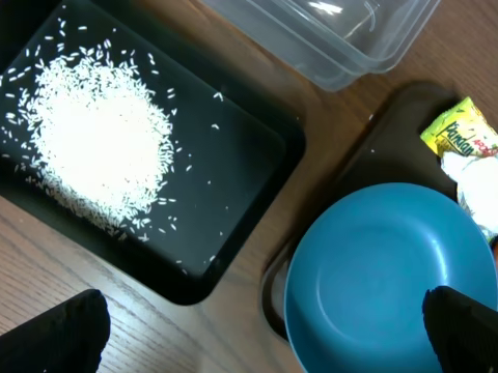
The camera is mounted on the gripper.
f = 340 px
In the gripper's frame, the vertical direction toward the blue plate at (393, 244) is down.
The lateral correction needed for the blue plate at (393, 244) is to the right.
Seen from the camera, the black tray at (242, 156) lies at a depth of 32.5 centimetres.
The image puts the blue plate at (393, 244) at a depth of 34.1 centimetres.
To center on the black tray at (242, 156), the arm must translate left.
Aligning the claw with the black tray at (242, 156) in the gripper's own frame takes 2.1 centimetres left and 4.4 centimetres down.
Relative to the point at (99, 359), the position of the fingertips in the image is higher.
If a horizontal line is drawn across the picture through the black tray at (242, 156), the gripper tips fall below it.
